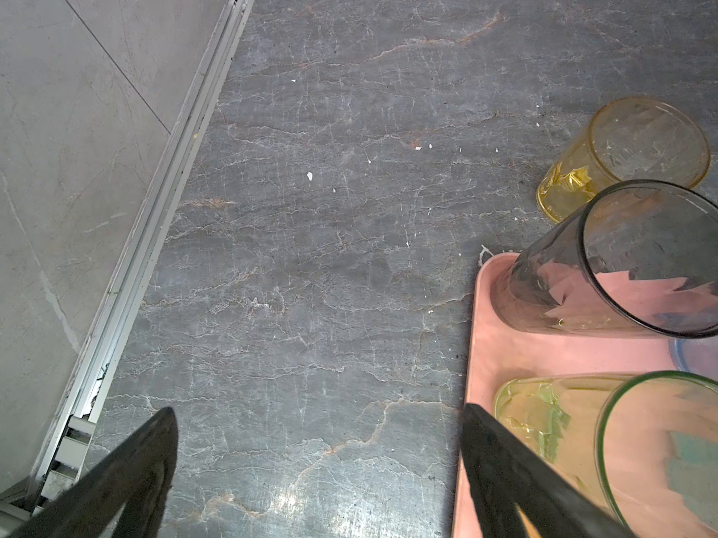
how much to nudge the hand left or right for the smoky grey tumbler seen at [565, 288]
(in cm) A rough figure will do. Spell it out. Fifteen centimetres right
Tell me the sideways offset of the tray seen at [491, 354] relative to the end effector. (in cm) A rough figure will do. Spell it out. Sixteen centimetres right
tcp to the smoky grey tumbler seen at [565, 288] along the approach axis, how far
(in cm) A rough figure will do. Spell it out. Nine centimetres
